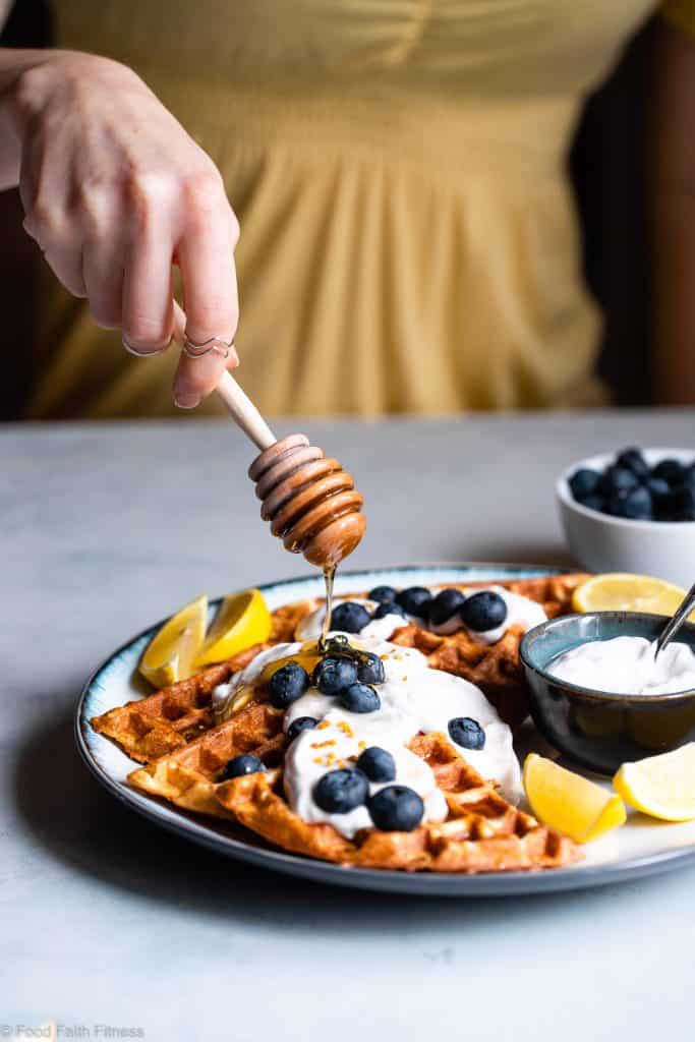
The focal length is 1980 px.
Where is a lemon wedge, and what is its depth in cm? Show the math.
Pixel: (570, 800)
Opposite edges: (523, 771), (616, 827)
Span in the image = sqrt((616 - 523)^2 + (827 - 771)^2) = 109 px
Actual span: about 3.5 cm
Distance from the camera = focal length * actual span / span in the image = 1980 * 3.5 / 109 = 63.6 cm
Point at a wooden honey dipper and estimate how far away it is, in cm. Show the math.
Pixel: (298, 486)
Opposite edges: (223, 374), (346, 556)
Span in the image = sqrt((346 - 223)^2 + (556 - 374)^2) = 220 px
Actual span: about 7.5 cm
Distance from the camera = focal length * actual span / span in the image = 1980 * 7.5 / 220 = 67.5 cm
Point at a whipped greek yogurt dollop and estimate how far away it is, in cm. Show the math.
Pixel: (386, 731)
Opposite edges: (219, 718), (511, 739)
Span in the image = sqrt((511 - 219)^2 + (739 - 718)^2) = 293 px
Actual span: about 9.8 cm
Distance from the camera = focal length * actual span / span in the image = 1980 * 9.8 / 293 = 66.2 cm
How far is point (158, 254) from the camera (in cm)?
67.3
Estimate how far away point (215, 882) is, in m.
0.641
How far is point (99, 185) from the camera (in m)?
0.678
